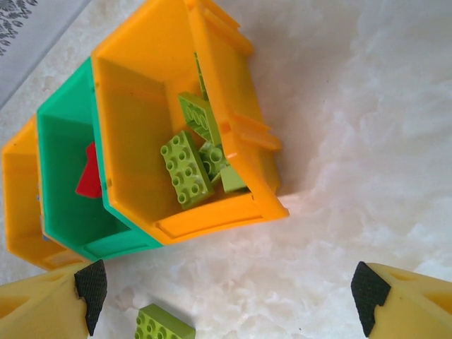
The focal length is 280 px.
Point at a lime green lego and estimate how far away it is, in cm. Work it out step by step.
Position in the image: (193, 187)
Edge pixels: (172, 138), (198, 202)
Span in the image = sqrt((198 - 172)^2 + (202 - 138)^2) = 69 px
Real span: about 6.2 cm
Depth = focal length * real span / span in the image = 280 * 6.2 / 69 = 25.2 cm
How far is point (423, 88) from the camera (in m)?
0.17
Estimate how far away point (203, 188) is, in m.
0.23
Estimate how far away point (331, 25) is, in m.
0.20
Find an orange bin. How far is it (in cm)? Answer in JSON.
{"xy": [143, 65], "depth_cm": 26.2}
